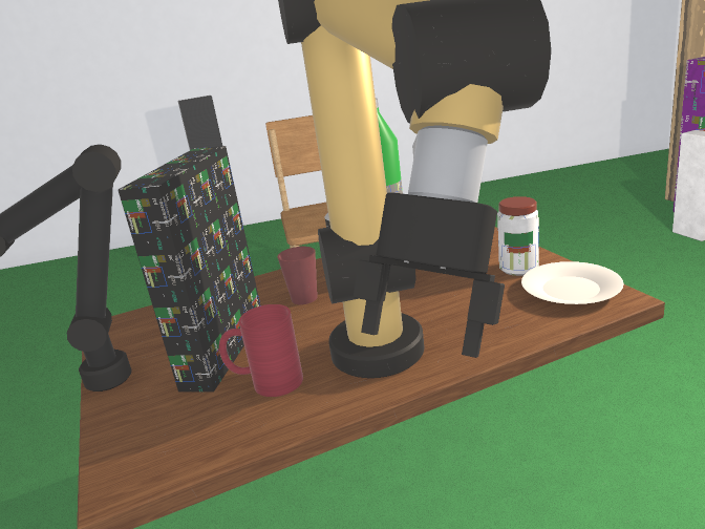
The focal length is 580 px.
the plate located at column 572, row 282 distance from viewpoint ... 972 millimeters
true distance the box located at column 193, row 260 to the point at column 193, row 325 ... 87 millimeters
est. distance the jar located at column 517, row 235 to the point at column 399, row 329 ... 311 millimeters
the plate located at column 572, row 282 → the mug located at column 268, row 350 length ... 528 millimeters
